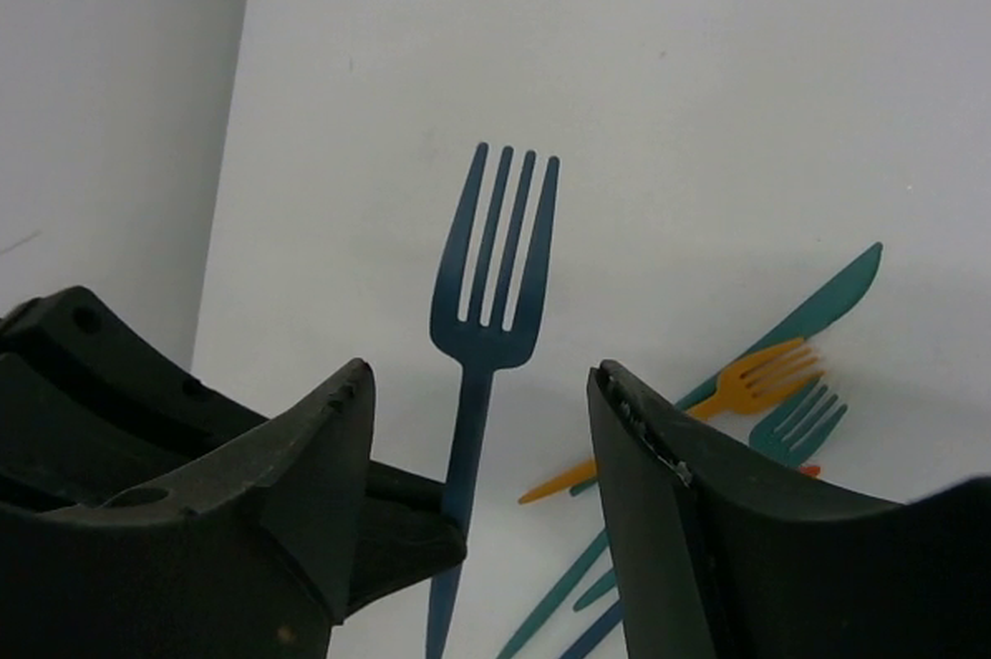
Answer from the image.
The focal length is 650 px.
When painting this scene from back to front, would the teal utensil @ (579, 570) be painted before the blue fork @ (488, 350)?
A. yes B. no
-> A.
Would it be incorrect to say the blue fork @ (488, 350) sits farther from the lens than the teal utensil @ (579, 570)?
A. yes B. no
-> A.
